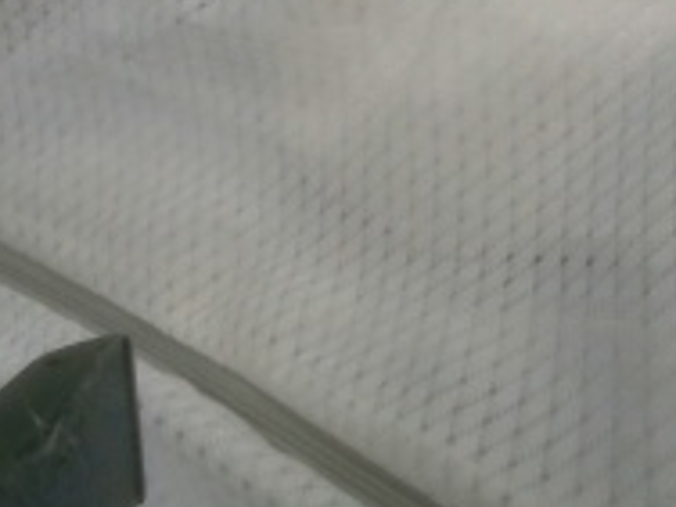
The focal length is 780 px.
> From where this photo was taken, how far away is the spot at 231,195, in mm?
228 mm
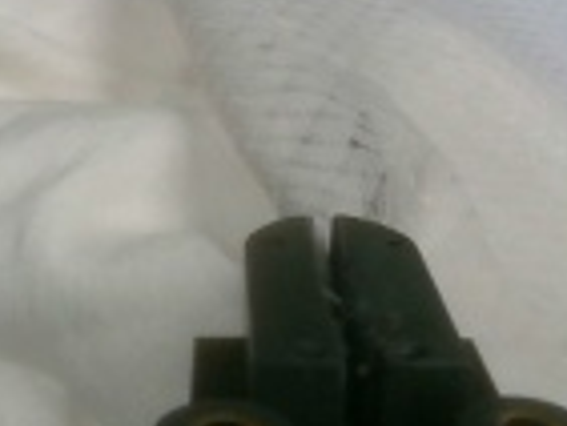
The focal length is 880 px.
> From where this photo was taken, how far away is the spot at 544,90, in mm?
321 mm
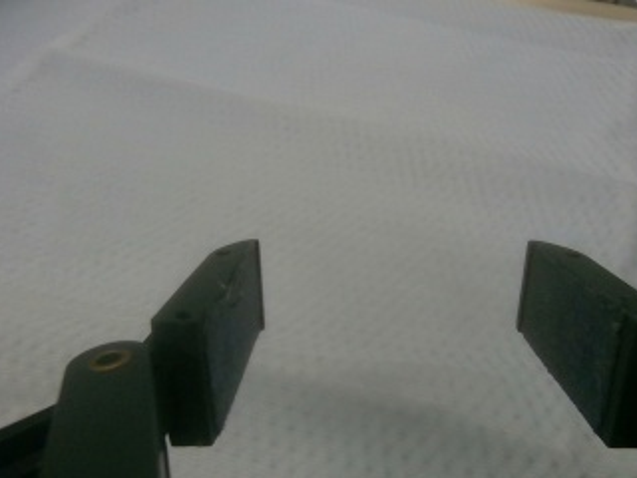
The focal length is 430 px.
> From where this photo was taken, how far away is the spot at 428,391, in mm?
166 mm
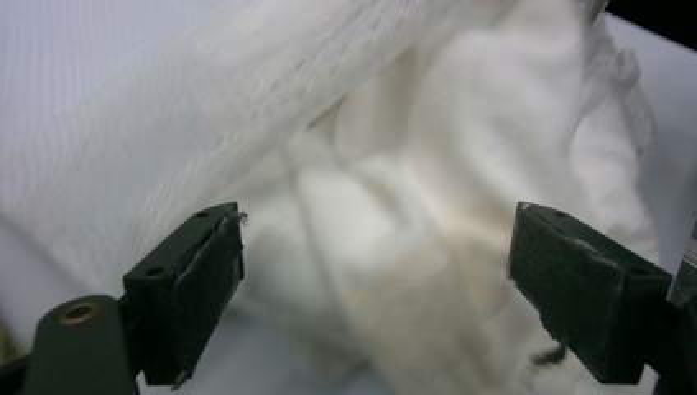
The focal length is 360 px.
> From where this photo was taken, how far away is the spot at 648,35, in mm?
339 mm
